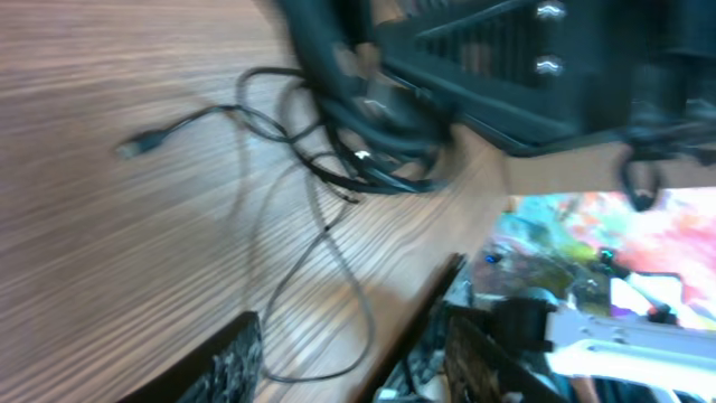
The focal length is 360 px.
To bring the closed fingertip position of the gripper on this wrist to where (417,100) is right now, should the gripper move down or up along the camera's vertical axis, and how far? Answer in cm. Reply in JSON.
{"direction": "up", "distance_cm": 7.7}

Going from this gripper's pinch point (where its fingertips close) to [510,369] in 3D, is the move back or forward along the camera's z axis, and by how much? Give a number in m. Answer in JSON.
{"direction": "back", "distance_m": 0.030}

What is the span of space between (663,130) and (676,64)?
2.1cm

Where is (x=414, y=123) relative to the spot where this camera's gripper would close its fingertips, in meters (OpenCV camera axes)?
(0.025, -0.068, 0.063)

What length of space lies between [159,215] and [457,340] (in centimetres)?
20.2

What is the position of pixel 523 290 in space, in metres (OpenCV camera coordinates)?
(1.175, 0.629, 2.587)

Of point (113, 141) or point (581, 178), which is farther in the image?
point (581, 178)

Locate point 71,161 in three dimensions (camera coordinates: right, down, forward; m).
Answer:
(-0.149, -0.021, 0.186)

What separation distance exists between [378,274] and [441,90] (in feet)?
1.021

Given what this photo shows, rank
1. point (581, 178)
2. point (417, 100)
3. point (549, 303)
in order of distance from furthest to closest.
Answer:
1. point (581, 178)
2. point (549, 303)
3. point (417, 100)

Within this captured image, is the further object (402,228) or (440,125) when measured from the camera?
(402,228)

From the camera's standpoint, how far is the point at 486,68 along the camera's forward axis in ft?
0.444

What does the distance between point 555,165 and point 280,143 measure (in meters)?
0.740

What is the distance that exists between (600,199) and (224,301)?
2.400 meters

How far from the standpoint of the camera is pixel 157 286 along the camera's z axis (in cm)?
22.1

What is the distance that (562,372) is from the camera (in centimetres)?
39.2

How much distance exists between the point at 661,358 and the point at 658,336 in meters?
0.022

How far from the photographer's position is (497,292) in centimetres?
270.8

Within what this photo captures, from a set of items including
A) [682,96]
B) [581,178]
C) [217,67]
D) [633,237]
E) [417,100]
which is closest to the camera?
[682,96]

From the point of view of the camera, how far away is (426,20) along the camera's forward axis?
0.138m

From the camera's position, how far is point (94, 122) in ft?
0.637

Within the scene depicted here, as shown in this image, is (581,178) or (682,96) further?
(581,178)

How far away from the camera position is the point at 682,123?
11.5 centimetres

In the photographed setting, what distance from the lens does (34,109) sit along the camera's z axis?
174 millimetres

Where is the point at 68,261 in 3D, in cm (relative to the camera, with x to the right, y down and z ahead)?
(-15.0, 3.0, 18.5)

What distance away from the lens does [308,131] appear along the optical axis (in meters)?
0.327

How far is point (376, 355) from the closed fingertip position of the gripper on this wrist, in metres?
0.354
